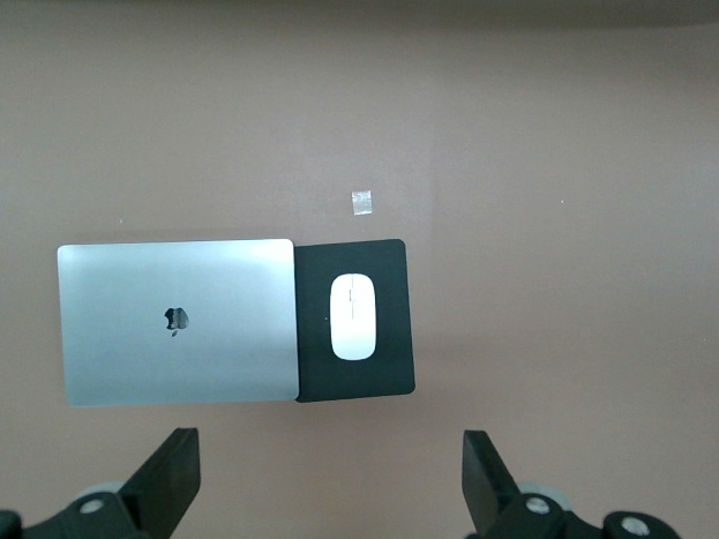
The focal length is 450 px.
How far does the camera sit from the point at column 7, row 277? (Unit: metres) Just the number.
Answer: 0.581
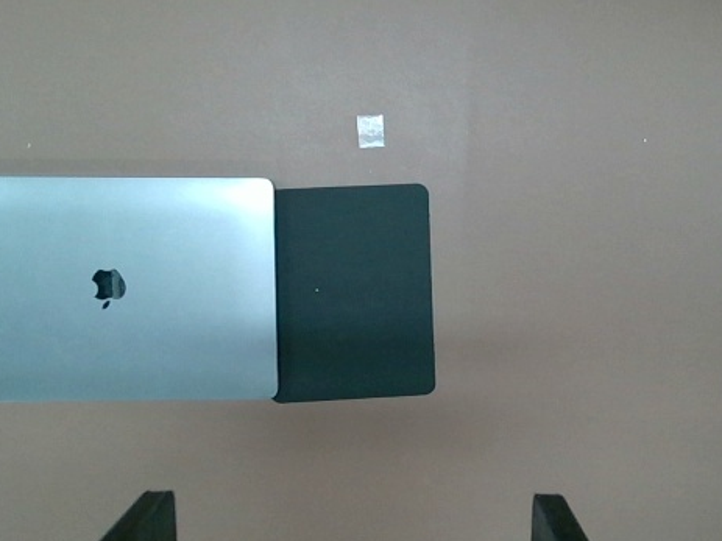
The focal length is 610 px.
How far does the camera sit from the point at column 481, row 379? (Unit: metres) Just the number.
Answer: 0.595
